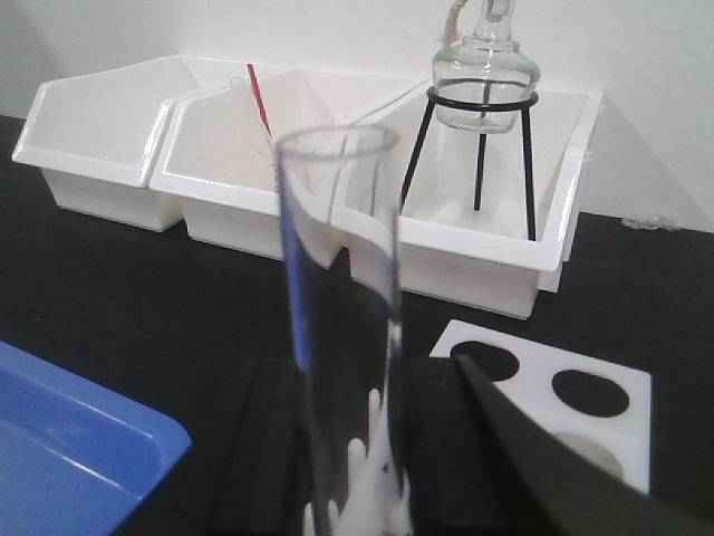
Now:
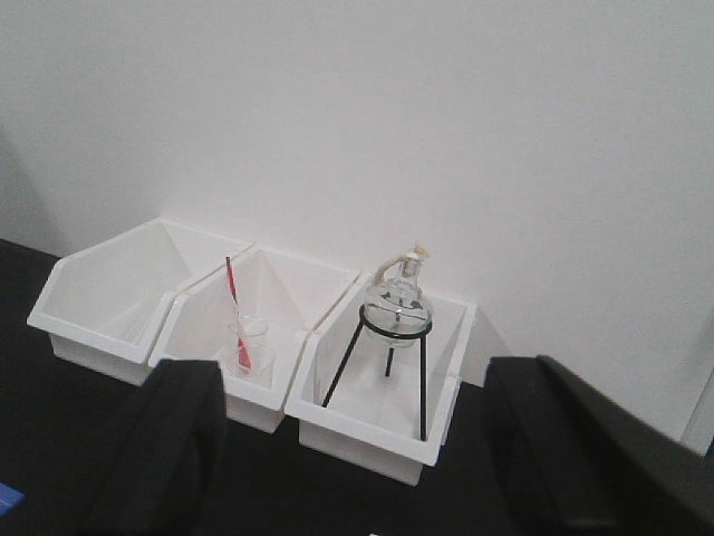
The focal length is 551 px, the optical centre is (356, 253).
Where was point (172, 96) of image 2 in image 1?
out of view
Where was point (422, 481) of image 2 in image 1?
[536, 312]
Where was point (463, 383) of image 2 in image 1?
[585, 215]
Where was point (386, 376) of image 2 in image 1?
[476, 210]
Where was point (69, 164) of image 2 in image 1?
[73, 5]
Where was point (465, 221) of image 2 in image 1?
out of view
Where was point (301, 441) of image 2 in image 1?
[354, 276]
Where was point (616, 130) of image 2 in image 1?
out of view
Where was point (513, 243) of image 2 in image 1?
out of view
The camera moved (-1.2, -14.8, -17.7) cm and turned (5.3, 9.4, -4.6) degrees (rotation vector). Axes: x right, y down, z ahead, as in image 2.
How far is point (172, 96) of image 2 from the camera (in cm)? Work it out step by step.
Same point in image 1: out of view, so can't triangulate
Estimated depth ~ 75.0 cm
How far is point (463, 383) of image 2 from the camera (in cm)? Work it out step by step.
Same point in image 1: (585, 215)
Lens distortion: small
Without the rotation = (585, 215) rotated by (-5.3, -9.4, 4.6) degrees = (485, 281)
Parallax in y = 281 - 383 = -102 px
Pixels from centre = 281 - 253 = 28 px
Depth = (focal length * move down - pixels from centre * move ahead) / parallax = (551 * (-14.8) - 28 * (-17.7)) / (-102) = (-8154.8 - (-495.6)) / (-102) = -7659.2 / (-102) = 75.1 cm
